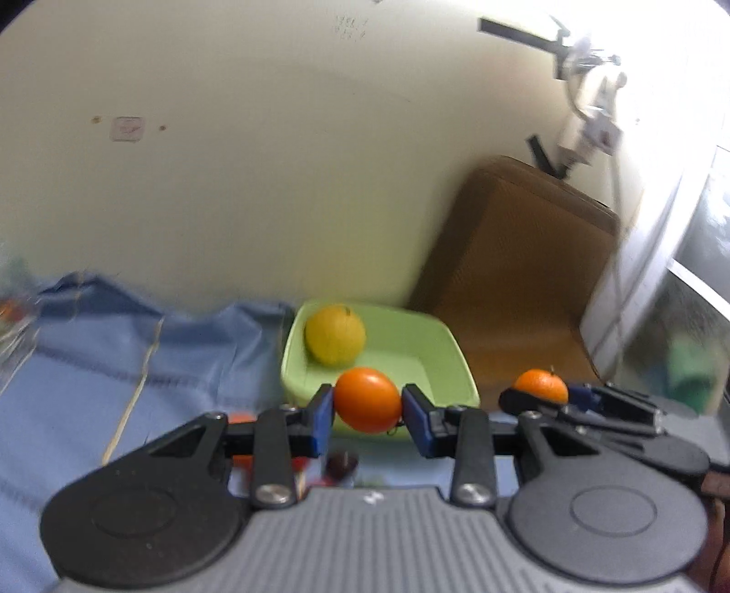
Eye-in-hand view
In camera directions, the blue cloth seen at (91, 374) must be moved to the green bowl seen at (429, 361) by 13 inches to the right, 0 inches up and 6 inches forward.
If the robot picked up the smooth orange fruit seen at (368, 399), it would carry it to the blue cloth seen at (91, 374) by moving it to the left in the frame.
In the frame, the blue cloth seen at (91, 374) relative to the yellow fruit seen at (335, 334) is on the left.
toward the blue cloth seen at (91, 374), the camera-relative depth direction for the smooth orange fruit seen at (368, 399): farther
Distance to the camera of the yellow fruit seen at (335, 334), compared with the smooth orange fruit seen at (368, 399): farther.
